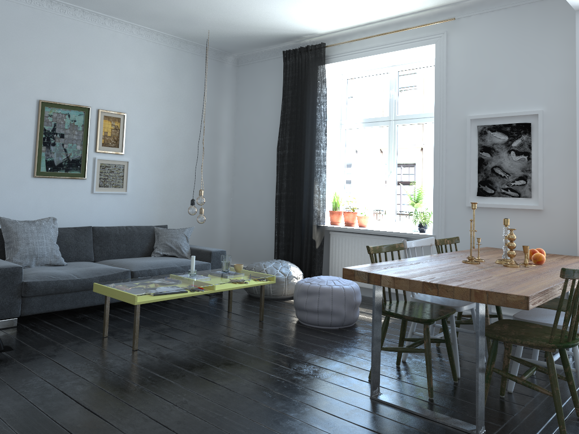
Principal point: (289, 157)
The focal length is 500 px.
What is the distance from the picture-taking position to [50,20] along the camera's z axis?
5.34 m

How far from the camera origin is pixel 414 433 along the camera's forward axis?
7.91 feet

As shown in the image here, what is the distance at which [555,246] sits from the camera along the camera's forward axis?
4329 mm

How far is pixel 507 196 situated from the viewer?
15.2ft

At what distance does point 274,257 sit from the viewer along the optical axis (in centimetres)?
636

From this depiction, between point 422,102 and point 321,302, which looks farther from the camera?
point 422,102

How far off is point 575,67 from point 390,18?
1.94 metres

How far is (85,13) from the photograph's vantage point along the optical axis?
5.59 meters

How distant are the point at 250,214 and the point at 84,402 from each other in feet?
14.2

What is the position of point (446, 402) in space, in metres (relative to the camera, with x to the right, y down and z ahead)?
(0.88, 1.37, 2.79)

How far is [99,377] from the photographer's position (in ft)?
9.74

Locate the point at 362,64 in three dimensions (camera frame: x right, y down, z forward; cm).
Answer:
(89, -115, 610)

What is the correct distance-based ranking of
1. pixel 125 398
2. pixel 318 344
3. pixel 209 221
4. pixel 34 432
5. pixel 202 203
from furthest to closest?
pixel 209 221
pixel 202 203
pixel 318 344
pixel 125 398
pixel 34 432

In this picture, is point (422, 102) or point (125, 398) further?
point (422, 102)

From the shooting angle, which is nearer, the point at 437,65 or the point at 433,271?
the point at 433,271

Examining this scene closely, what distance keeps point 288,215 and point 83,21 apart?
3.29 meters

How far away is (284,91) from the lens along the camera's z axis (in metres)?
6.46

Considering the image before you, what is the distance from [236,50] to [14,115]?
298 centimetres

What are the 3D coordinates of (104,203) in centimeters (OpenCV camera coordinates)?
(-214, 53, 575)

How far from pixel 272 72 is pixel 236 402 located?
15.9 feet

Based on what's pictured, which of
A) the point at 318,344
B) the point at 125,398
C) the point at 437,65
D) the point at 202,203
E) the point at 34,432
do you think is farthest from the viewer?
the point at 437,65

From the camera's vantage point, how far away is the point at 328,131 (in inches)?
251

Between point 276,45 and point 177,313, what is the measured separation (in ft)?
12.0
